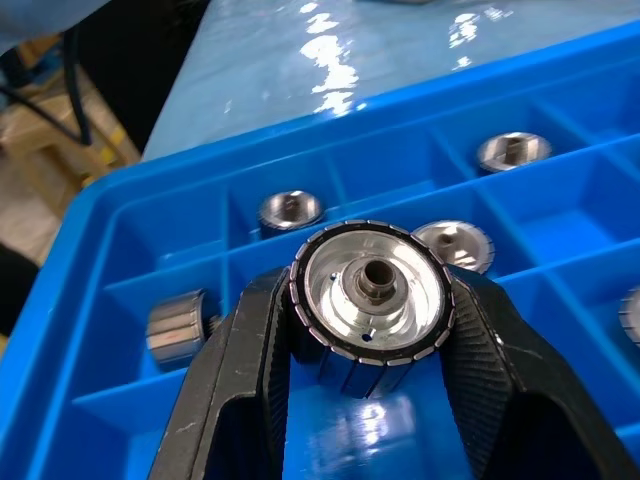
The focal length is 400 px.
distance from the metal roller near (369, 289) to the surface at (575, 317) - 77 millimeters.
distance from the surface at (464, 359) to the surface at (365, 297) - 22 millimeters.
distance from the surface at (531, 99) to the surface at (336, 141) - 93 millimeters.
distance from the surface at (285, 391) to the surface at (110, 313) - 104 millimeters.
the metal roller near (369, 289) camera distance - 79 millimeters.
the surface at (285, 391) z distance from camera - 74 millimeters.
